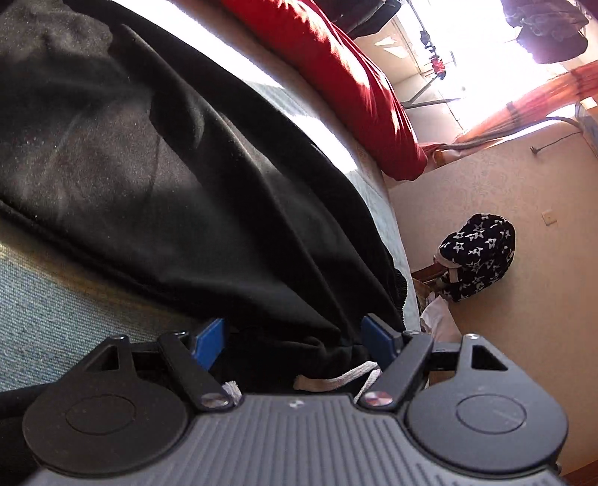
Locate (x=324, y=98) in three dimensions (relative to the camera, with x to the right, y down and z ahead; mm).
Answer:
(63, -338, 544)

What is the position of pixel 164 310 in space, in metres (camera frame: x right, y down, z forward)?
(-0.067, 0.029, 0.129)

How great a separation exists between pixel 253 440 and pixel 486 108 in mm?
2324

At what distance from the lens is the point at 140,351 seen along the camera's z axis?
0.083 meters

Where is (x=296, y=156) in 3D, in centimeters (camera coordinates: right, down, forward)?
(0.1, -11.0, 30.6)

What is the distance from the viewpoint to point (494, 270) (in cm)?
105.8

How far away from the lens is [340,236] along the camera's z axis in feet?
0.979

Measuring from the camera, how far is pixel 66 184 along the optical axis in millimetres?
99

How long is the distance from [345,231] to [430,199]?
1.595 m

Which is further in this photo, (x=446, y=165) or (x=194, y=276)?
(x=446, y=165)

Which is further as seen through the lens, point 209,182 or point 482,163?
point 482,163

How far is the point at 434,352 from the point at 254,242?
0.149m

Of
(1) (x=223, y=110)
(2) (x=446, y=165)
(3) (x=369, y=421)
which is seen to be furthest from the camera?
(2) (x=446, y=165)

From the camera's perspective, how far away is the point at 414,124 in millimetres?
1969

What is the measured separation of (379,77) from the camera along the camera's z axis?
0.645 metres

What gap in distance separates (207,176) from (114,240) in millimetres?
95

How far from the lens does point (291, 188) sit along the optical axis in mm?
273

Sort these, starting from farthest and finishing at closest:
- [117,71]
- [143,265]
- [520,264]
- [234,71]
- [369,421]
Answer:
[520,264] → [234,71] → [117,71] → [143,265] → [369,421]

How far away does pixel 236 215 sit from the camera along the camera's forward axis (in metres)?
0.199

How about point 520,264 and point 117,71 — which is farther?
point 520,264

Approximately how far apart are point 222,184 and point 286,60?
40.1 centimetres

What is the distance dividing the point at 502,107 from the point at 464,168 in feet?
1.853

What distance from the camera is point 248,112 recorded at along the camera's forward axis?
264 millimetres
